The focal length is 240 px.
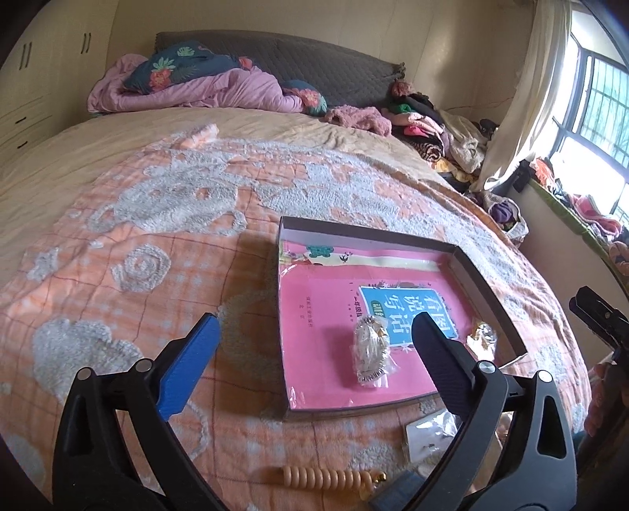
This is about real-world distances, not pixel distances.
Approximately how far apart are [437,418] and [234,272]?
10.04 inches

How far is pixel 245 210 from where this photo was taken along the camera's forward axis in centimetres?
34.8

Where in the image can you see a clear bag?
(431, 434)

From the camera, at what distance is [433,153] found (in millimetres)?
1405

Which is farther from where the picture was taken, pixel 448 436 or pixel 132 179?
pixel 132 179

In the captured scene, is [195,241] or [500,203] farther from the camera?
[500,203]

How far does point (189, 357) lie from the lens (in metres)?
0.076

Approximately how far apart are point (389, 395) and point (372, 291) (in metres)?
0.130

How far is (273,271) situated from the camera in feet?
0.886

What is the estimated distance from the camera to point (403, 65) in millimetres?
1525

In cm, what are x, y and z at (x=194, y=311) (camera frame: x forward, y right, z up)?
(20.4, -11.2, -5.7)

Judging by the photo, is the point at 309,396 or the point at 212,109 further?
the point at 212,109

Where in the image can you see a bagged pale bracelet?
[372,352]

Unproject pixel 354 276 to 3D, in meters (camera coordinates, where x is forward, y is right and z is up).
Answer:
(0.296, 0.050, -0.032)

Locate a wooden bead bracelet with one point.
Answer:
[326,478]

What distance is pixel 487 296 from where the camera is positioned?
11.42 inches

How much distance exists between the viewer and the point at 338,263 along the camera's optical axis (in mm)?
309

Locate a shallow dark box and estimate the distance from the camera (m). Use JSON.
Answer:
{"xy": [488, 287], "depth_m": 0.293}

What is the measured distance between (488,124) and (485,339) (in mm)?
2139

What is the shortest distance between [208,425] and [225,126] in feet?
2.912

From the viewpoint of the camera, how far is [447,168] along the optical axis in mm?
1471
